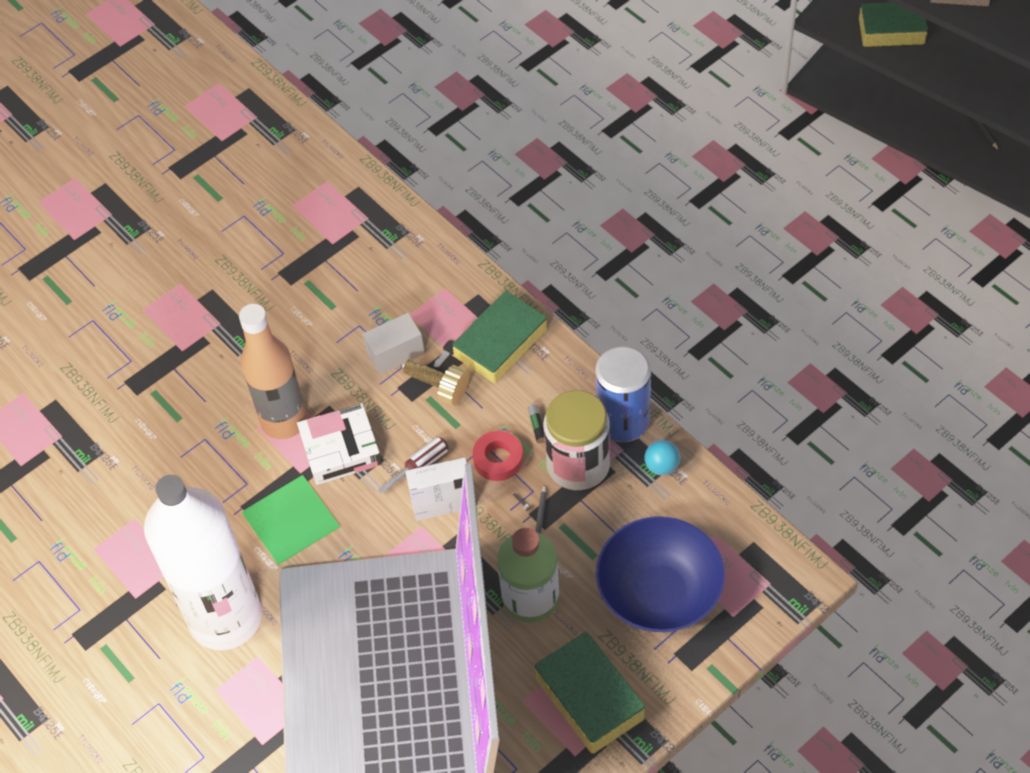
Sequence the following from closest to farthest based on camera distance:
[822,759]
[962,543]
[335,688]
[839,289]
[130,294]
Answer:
[335,688]
[130,294]
[822,759]
[962,543]
[839,289]

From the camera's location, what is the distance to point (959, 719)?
2.856 m

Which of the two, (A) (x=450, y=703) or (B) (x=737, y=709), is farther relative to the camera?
(B) (x=737, y=709)

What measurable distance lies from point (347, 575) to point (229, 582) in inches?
7.30

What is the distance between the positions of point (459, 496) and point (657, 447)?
0.810 feet

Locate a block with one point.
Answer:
(393, 343)

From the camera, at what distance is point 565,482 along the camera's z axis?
2190 mm

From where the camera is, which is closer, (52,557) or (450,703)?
(450,703)

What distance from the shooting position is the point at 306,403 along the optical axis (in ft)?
7.525

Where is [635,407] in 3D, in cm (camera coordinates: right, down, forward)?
(14.5, 2.5, 217.2)

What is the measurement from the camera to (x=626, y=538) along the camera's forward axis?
6.989 feet

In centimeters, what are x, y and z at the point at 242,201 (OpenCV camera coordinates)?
(-37.4, -25.4, 247.7)

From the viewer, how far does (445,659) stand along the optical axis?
6.826ft

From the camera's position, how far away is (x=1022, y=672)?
113.92 inches

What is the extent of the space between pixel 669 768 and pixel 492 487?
2.721 ft

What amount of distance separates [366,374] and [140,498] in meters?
0.324

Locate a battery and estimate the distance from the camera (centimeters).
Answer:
(536, 423), 224.4 centimeters

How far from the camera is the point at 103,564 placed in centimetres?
218.3

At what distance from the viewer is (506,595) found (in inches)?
81.89
